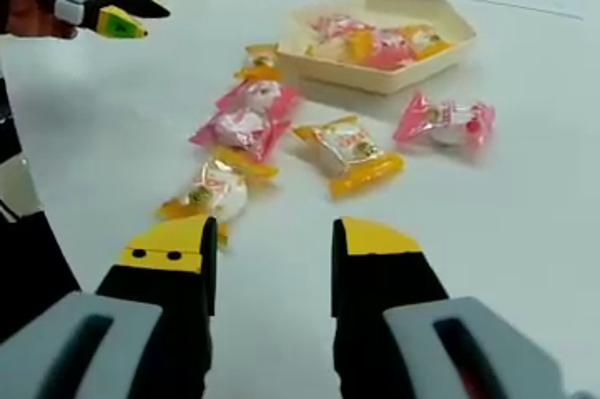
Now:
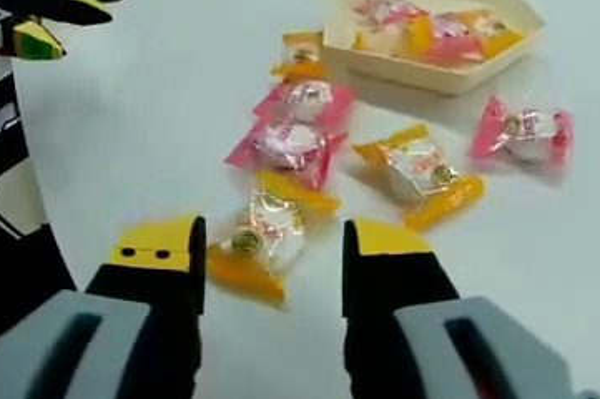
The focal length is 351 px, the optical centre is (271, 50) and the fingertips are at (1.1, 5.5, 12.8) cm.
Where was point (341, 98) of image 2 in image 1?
[288, 94]
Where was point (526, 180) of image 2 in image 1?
[443, 161]
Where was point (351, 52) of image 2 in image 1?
[301, 57]
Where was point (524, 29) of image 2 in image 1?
[455, 39]
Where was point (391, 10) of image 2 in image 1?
[339, 25]
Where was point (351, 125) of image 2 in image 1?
[295, 115]
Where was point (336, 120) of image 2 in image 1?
[282, 111]
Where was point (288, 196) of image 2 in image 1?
[235, 162]
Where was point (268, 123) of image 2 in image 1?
[226, 112]
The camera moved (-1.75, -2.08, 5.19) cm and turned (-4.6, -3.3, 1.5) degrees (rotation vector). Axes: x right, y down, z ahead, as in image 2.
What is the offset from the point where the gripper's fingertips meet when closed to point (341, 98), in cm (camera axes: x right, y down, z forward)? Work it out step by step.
Same point in image 1: (288, 94)
Lens distortion: small
Corrected for the turn = (288, 94) rotated by (4.6, 3.3, -1.5) degrees = (309, 65)
Disparity in y = 65 − 98 = -33 px
Pixels from centre = 65 − 50 = 15 px
Depth = (focal length × move down − pixels from centre × move ahead) / disparity = (351 × (-2.08) − 15 × 5.19) / (-33) = (-730.08 − 77.85) / (-33) = -807.93 / (-33) = 24.5 cm
Right of the camera = (x − centre x) × depth / focal length = (341 − 271) × 24.5 / 351 = 4.9 cm
Down from the camera = (y − centre y) × depth / focal length = (98 − 50) × 24.5 / 351 = 3.4 cm
From the fingertips = (right, down, depth) − fingertips = (4.9, 3.4, 24.5) − (1.1, 5.5, 12.8) = (3.8, -2.1, 11.7) cm
Between the fingers? no
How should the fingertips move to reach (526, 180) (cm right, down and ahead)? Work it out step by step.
Same point in image 1: (443, 161)
Lens distortion: too large to triangulate
Depth ≈ 15.3 cm
Right of the camera ≈ 14.7 cm
Down from the camera ≈ 7.5 cm
From the fingertips = (right, down, depth) − fingertips = (14.7, 7.5, 15.3) − (1.1, 5.5, 12.8) = (13.6, 2.0, 2.5) cm
Between the fingers? no
